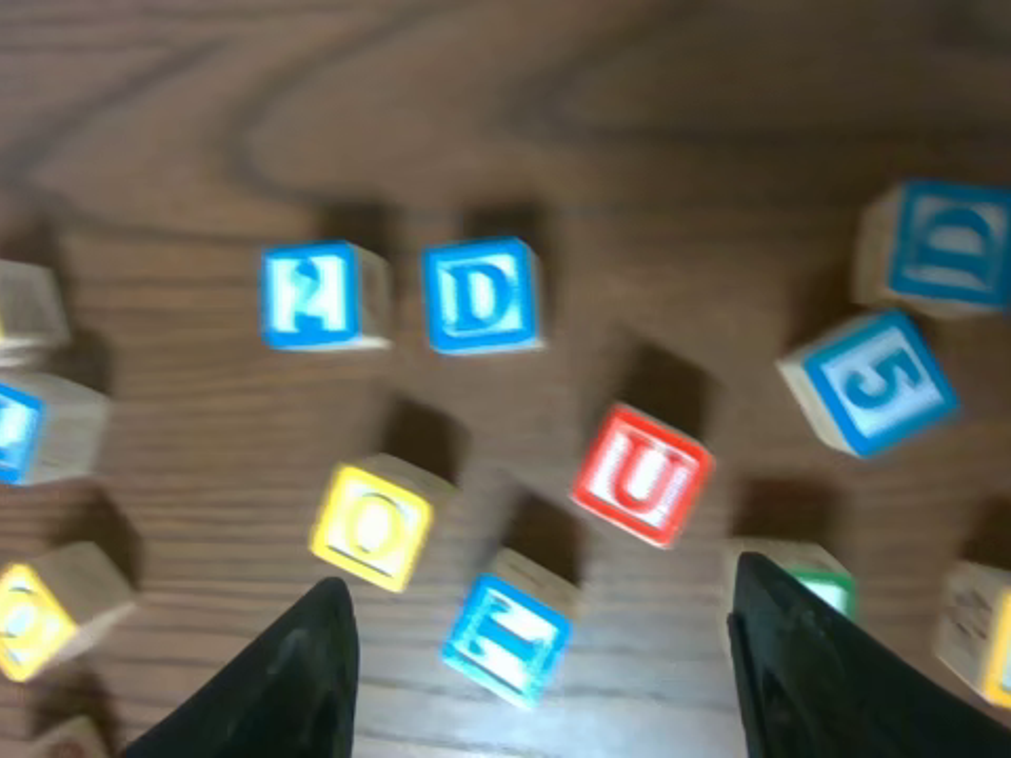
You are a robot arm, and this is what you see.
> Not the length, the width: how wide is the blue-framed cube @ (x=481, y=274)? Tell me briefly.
The breadth of the blue-framed cube @ (x=481, y=274) is about 0.033 m.
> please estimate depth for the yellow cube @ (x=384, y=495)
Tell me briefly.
The z-distance from the camera to the yellow cube @ (x=384, y=495) is 0.201 m.
